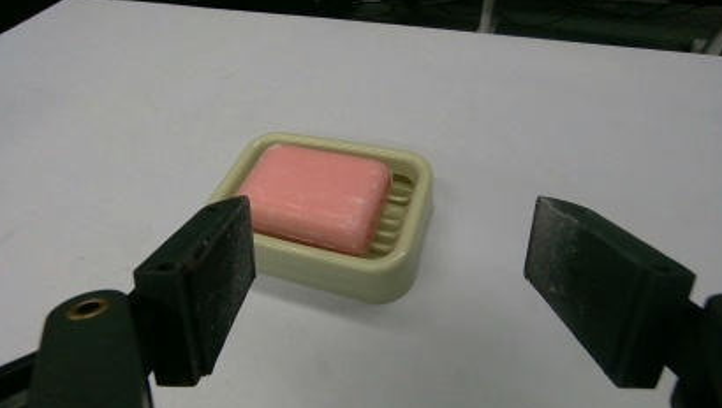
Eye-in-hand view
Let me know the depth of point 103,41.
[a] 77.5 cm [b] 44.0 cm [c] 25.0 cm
b
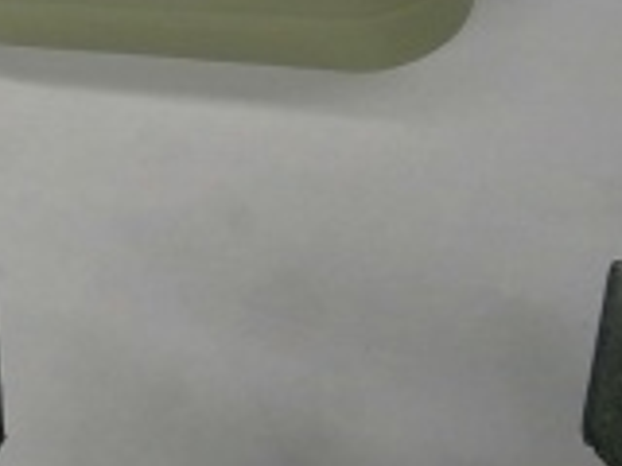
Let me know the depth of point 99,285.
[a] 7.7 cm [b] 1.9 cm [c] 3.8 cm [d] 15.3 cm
d
